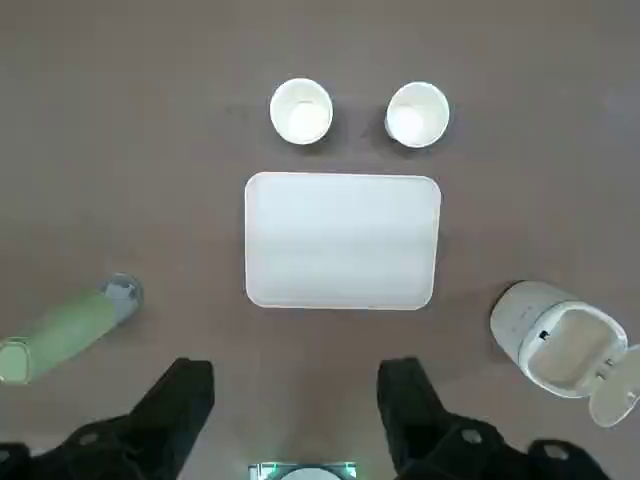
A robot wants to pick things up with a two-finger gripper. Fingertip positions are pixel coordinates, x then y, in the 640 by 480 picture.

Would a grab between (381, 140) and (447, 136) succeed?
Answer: Yes

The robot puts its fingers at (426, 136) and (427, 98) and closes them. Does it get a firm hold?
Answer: No

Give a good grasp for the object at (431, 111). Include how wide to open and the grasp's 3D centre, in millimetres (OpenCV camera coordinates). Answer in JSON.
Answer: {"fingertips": [[397, 86], [427, 148]], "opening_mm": 90, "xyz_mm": [119, -167, 510]}

